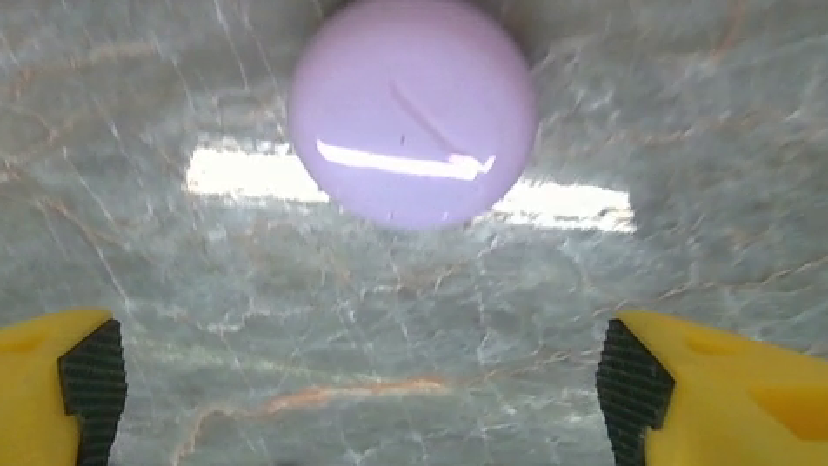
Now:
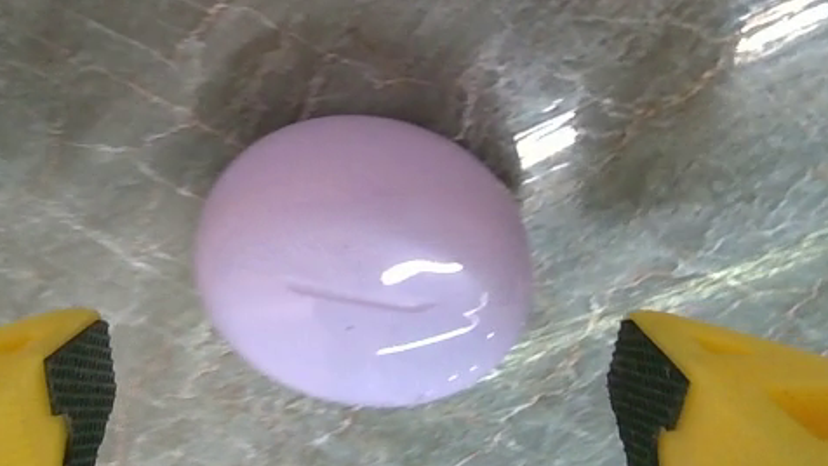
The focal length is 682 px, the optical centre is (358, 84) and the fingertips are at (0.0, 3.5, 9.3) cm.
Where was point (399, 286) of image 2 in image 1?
[457, 127]
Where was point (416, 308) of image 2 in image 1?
[455, 150]
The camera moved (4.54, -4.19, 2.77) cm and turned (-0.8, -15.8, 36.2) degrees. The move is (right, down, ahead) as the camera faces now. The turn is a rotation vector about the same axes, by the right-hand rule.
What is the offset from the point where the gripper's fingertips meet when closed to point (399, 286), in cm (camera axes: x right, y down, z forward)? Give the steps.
In image 1: (457, 127)
Lens distortion: small
Corrected for the turn = (457, 127) rotated by (0.8, 15.8, -36.2) degrees = (653, -12)
Disparity in y = -12 - 286 = -298 px
Pixels from centre = -12 - 84 = -96 px
Depth = (focal length * move down - pixels from centre * move ahead) / disparity = (682 * (-4.19) - (-96) * 2.77) / (-298) = (-2857.58 - (-265.92)) / (-298) = -2591.66 / (-298) = 8.7 cm
Right of the camera = (x - centre x) * depth / focal length = (399 - 358) * 8.7 / 682 = 0.5 cm
Down from the camera = (y - centre y) * depth / focal length = (286 - 84) * 8.7 / 682 = 2.6 cm
Offset = (right, down, depth) - fingertips = (0.5, 2.6, 8.7) - (0.0, 3.5, 9.3) = (0.5, -0.9, -0.6) cm
Between the fingers? maybe
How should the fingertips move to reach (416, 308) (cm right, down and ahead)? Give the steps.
In image 1: (455, 150)
Lens distortion: small
Corrected for the turn = (455, 150) rotated by (0.8, 15.8, -36.2) degrees = (667, 9)
Disparity in y = 9 - 308 = -299 px
Pixels from centre = 9 - 84 = -75 px
Depth = (focal length * move down - pixels from centre * move ahead) / disparity = (682 * (-4.19) - (-75) * 2.77) / (-299) = (-2857.58 - (-207.75)) / (-299) = -2649.83 / (-299) = 8.9 cm
Right of the camera = (x - centre x) * depth / focal length = (416 - 358) * 8.9 / 682 = 0.8 cm
Down from the camera = (y - centre y) * depth / focal length = (308 - 84) * 8.9 / 682 = 2.9 cm
Offset = (right, down, depth) - fingertips = (0.8, 2.9, 8.9) - (0.0, 3.5, 9.3) = (0.8, -0.6, -0.4) cm
Between the fingers? yes
